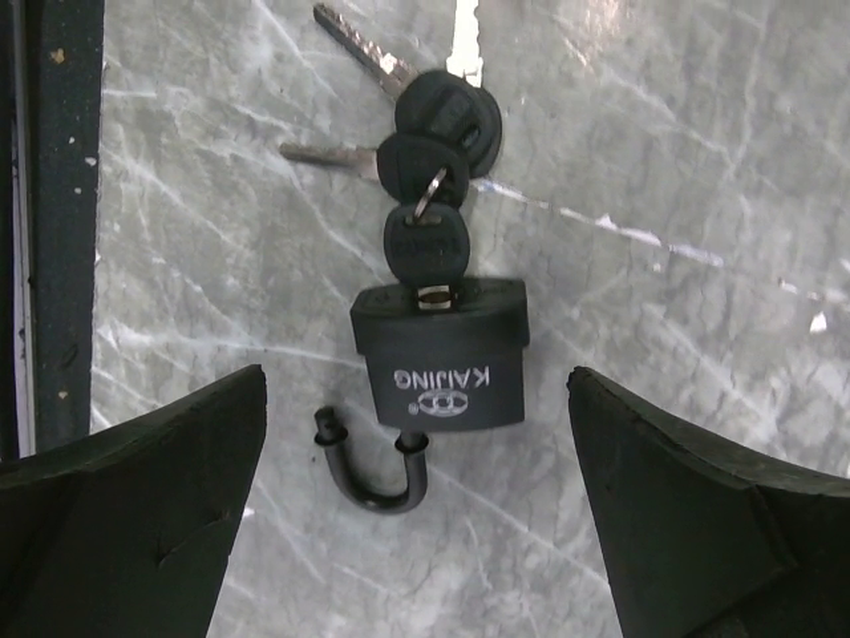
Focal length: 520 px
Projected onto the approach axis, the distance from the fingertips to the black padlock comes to 13 millimeters.
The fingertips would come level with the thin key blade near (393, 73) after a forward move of 71 millimeters.
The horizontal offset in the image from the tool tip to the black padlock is 8 millimeters right.
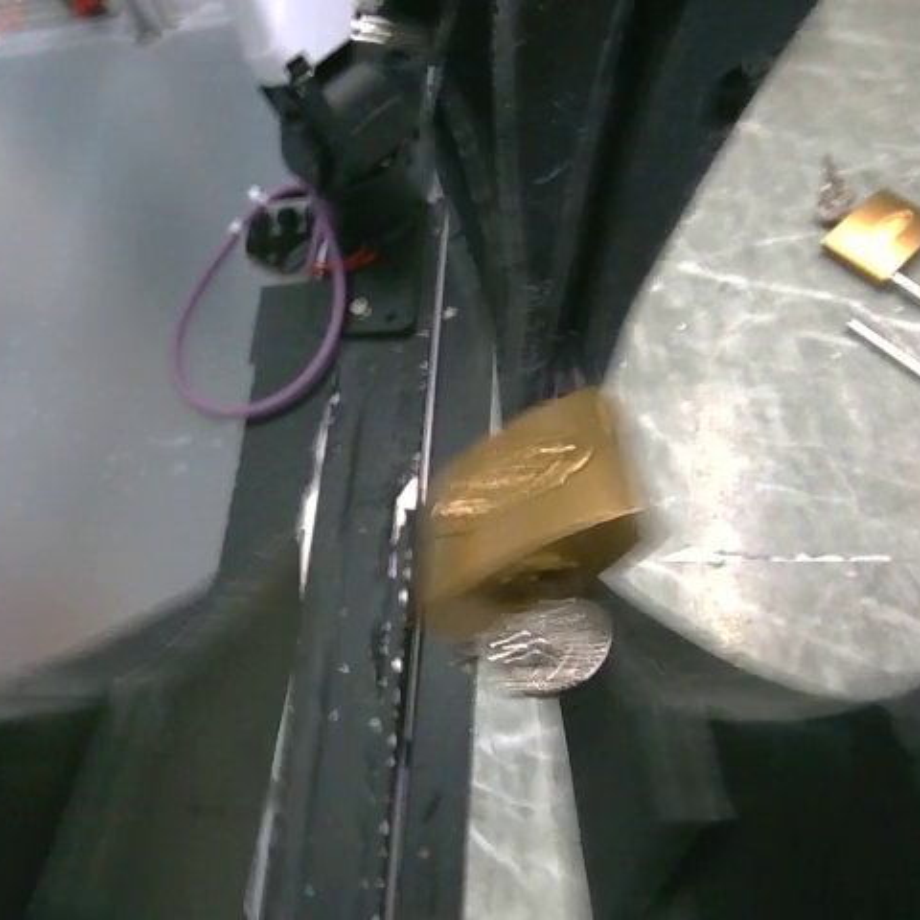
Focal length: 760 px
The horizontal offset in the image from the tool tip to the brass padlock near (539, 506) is 18 millimeters right.
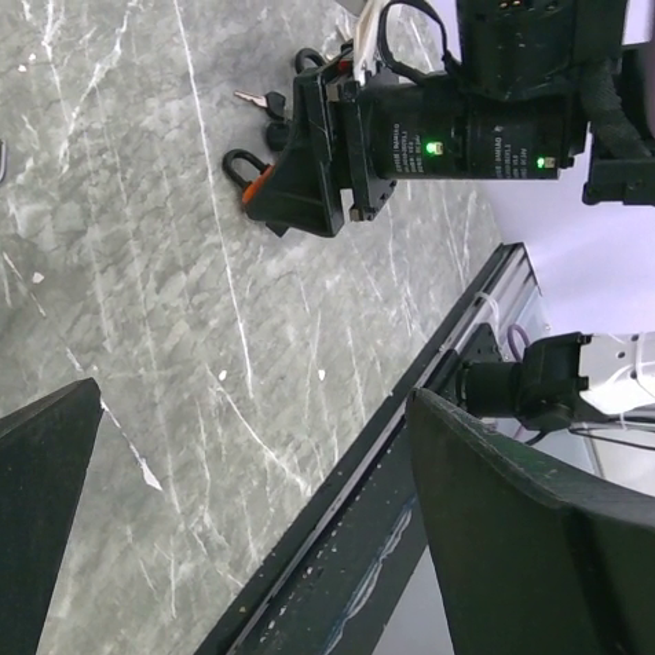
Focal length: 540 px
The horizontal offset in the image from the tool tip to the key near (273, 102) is 1 millimeter right.
